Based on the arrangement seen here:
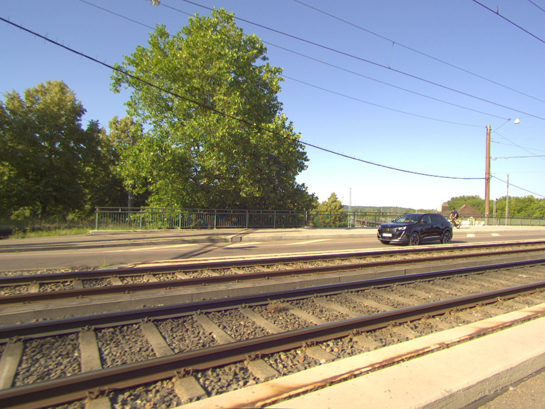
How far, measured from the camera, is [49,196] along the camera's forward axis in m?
27.3

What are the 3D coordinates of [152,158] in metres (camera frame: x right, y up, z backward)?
(-6.48, 2.35, -17.82)

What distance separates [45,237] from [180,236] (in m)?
5.66

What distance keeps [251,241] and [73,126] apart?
69.9 feet

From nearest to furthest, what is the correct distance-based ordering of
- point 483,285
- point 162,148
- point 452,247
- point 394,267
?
point 483,285
point 394,267
point 452,247
point 162,148

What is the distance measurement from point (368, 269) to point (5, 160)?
32869 millimetres

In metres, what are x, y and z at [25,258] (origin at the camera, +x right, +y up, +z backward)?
(-6.96, -1.46, -9.13)

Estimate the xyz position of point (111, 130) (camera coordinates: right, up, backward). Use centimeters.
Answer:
(-1749, 770, -3578)

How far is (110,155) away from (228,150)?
820 inches

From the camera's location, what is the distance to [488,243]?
14.6m

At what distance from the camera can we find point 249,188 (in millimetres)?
20732

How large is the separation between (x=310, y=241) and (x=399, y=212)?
17966 mm

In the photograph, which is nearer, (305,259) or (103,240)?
(305,259)

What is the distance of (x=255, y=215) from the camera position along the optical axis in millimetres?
23666

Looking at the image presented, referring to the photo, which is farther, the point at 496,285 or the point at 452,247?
the point at 452,247

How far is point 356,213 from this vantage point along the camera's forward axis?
28137 millimetres

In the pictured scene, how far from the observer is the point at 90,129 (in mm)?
29169

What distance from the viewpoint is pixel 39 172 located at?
93.5 feet

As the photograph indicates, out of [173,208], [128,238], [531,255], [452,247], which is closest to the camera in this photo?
[531,255]

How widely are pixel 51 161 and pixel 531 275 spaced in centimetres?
3250

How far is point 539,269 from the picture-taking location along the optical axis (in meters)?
8.76

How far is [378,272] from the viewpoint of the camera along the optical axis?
288 inches
